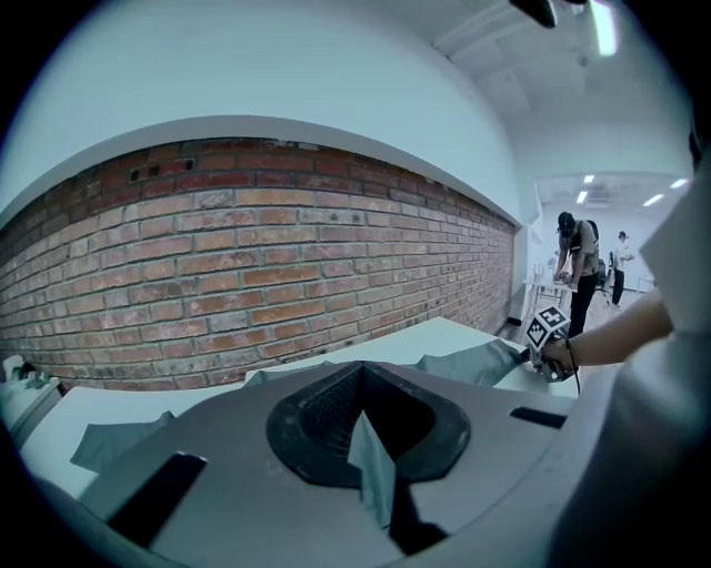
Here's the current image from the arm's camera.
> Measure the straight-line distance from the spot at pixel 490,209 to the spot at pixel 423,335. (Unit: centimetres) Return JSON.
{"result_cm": 127.9}
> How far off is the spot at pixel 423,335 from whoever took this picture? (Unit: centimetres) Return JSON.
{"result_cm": 59.2}
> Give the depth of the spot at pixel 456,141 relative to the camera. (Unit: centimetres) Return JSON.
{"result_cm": 64.9}
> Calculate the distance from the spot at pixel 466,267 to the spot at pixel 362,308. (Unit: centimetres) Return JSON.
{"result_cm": 84.0}
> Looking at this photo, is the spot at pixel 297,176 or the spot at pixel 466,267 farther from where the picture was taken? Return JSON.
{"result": "spot at pixel 466,267"}
